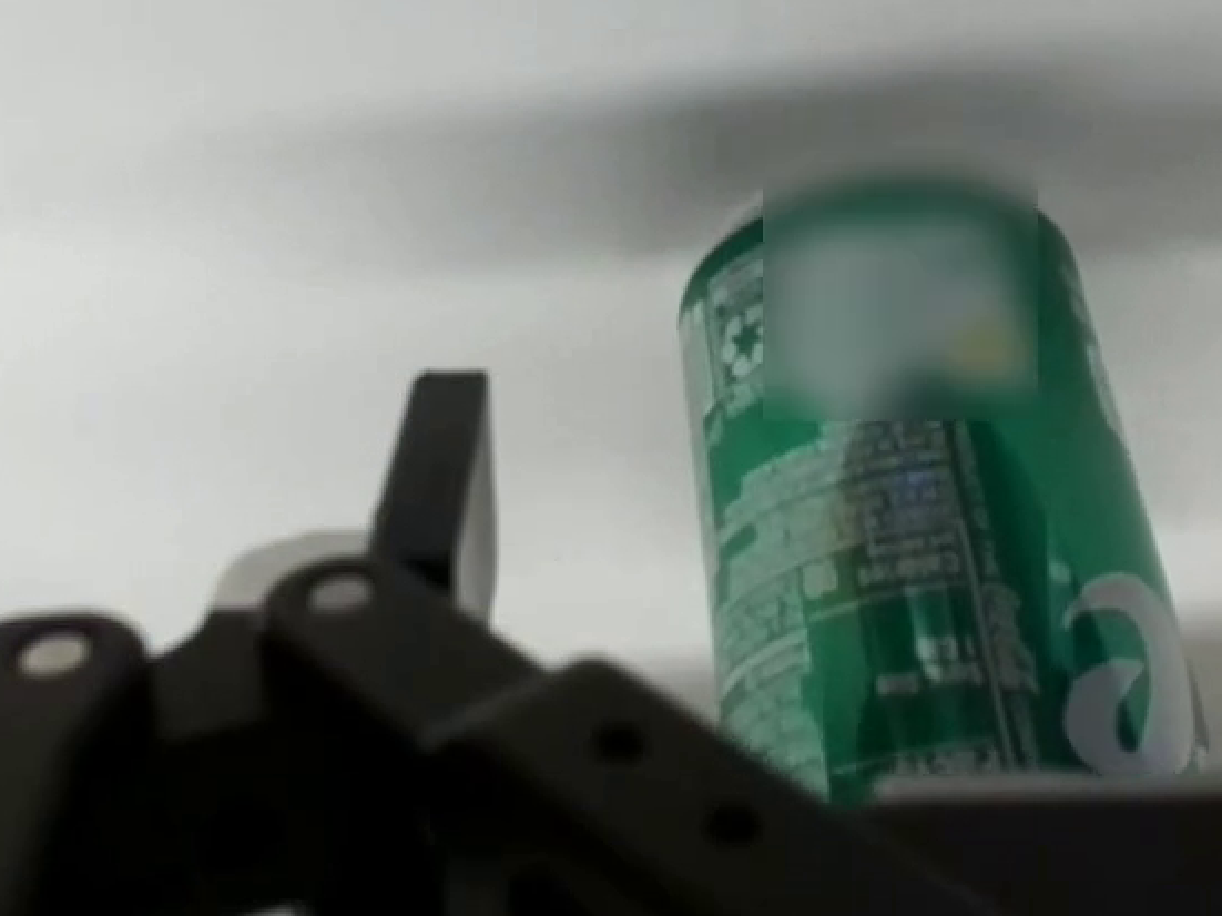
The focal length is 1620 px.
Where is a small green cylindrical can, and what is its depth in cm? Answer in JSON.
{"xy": [937, 588], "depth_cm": 18.4}
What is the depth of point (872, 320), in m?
0.207
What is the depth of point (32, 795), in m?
0.093
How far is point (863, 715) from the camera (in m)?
0.178
